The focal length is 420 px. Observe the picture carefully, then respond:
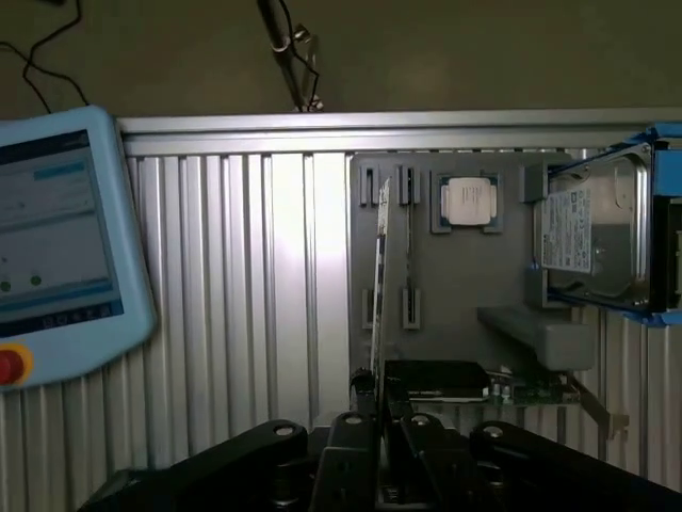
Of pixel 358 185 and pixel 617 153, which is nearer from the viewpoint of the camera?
pixel 617 153

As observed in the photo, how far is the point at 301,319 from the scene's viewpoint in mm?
398

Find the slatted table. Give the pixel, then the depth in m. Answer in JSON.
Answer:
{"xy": [244, 277], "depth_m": 0.397}

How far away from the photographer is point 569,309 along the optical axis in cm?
39.0

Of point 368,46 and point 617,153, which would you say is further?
point 368,46

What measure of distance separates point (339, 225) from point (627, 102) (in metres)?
1.279

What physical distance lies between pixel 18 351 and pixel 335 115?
1.139 feet

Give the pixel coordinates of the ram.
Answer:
(380, 277)

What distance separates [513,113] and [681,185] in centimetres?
18.6

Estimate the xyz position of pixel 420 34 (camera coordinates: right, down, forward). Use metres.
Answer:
(0.239, -0.675, 1.245)

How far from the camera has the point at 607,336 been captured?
39.9cm

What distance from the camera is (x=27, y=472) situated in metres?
0.400

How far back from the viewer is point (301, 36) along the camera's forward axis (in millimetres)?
572

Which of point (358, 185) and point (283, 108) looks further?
point (283, 108)

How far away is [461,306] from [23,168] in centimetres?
40.7

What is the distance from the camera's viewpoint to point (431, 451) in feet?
0.302

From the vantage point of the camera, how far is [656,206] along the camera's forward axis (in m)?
0.238

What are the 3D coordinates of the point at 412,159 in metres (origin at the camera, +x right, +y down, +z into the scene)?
(0.066, -0.093, 0.384)

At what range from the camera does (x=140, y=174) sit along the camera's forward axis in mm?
397
